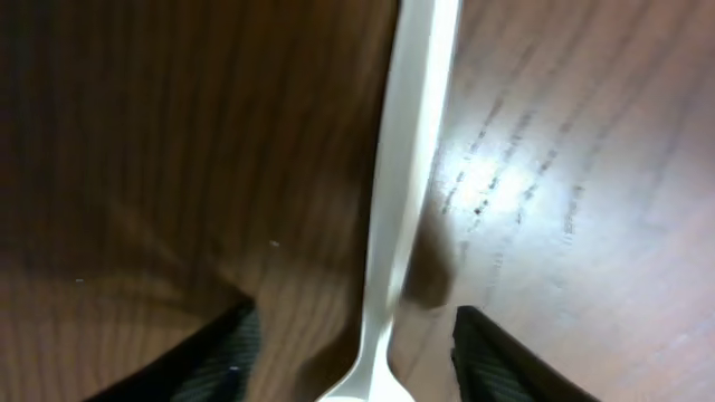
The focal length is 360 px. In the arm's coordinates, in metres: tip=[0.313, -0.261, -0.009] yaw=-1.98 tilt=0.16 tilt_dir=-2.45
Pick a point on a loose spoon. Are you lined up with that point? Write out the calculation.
Loose spoon: at (413, 133)
Where the gripper would land: (351, 319)
Gap right in the picture: about 0.012 m
Gap up in the picture: about 0.052 m
Picture right, in the arm's axes = (cos(yaw), sin(yaw)) = (cos(-1.98), sin(-1.98)) = (-0.398, -0.917)
Picture up, in the arm's axes = (-sin(yaw), cos(yaw)) = (0.917, -0.398)
Move = gap right * picture right + gap up * picture up = 0.012 * (-0.398, -0.917) + 0.052 * (0.917, -0.398) = (0.043, -0.032) m
Target = tip + move = (0.313, -0.261) + (0.043, -0.032) = (0.356, -0.293) m
Length of the move = sqrt(0.043^2 + (-0.032)^2) = 0.054 m
Lined up (within 0.02 m)? 0.054 >= 0.02, so no
